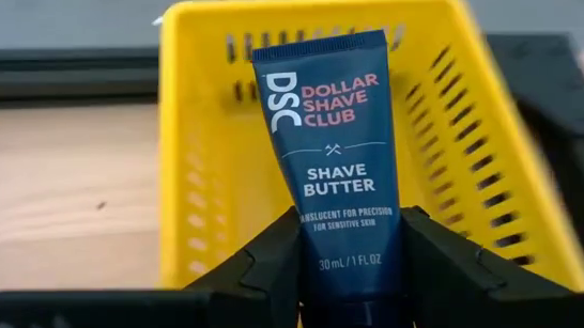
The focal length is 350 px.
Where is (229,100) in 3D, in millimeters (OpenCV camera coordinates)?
(-28, -29, 159)

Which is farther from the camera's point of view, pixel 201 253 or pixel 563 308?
pixel 201 253

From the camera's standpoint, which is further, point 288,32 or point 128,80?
point 128,80

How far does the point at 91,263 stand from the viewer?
0.142 m

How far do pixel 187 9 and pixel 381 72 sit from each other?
0.248ft

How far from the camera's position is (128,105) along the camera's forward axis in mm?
171

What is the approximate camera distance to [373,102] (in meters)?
0.084

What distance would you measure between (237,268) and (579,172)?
0.164m

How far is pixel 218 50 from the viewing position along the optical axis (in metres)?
0.136

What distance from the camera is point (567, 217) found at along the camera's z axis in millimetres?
156

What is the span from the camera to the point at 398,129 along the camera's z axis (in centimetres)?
16.7

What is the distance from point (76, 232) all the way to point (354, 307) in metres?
0.122

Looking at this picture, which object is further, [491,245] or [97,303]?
[491,245]

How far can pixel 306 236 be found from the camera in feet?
0.283

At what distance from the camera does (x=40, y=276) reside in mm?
140

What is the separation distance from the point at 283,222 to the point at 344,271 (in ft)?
0.066

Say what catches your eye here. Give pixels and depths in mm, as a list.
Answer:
- yellow basket (201, 149): 125 mm

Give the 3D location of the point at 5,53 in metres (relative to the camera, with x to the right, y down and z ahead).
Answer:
(-0.126, -0.049, 0.159)
